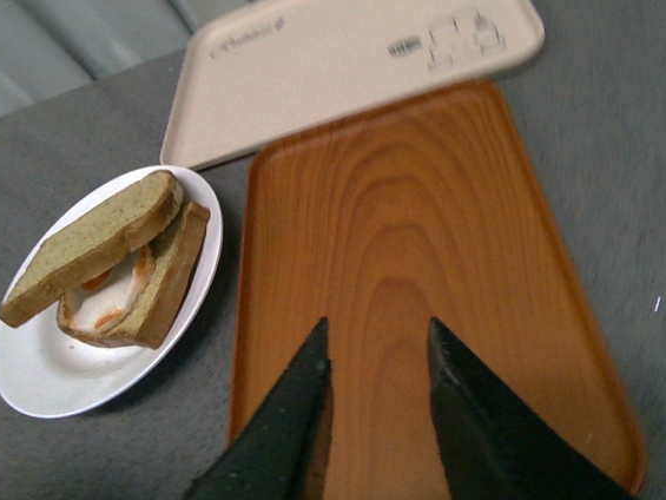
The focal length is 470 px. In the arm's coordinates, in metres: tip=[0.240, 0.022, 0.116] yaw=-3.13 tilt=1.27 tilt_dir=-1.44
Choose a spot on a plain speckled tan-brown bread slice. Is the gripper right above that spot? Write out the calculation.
Plain speckled tan-brown bread slice: pixel (81, 251)
Spot straight below the gripper: (477, 498)
Gap right in the picture ≈ -0.230 m
Gap up in the picture ≈ 0.151 m
Picture right, in the arm's axes = (cos(yaw), sin(yaw)) = (cos(-3.13), sin(-3.13)) = (-1.000, -0.012)
Picture up, in the arm's axes = (-sin(yaw), cos(yaw)) = (0.012, -1.000)
Move = gap right * picture right + gap up * picture up = -0.230 * (-1.000, -0.012) + 0.151 * (0.012, -1.000) = (0.232, -0.148) m
Goal = tip + move = (0.240, 0.022) + (0.232, -0.148) = (0.472, -0.126) m
Distance to move = sqrt(0.232^2 + (-0.148)^2) = 0.275 m
Lined up (within 0.02 m)? 0.275 >= 0.02, so no
